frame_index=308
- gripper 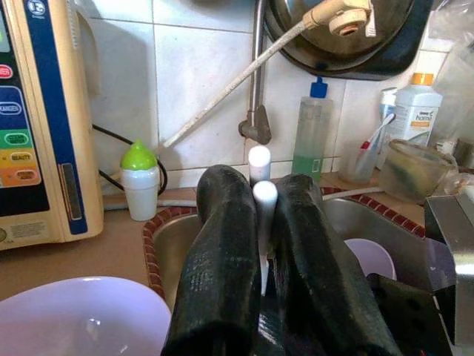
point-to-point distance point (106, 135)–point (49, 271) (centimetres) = 22.6
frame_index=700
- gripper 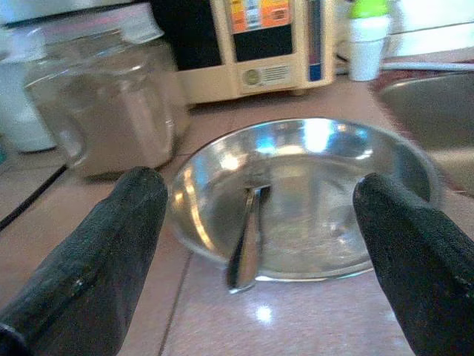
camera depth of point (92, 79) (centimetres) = 25.0
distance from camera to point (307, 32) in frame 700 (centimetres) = 33.9
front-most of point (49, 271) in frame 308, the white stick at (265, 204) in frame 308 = white stick at (265, 204) in frame 308
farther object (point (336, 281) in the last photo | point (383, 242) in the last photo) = point (336, 281) in the last photo
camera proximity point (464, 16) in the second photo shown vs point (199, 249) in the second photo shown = point (199, 249) in the second photo shown
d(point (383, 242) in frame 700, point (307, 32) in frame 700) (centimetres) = 32.0
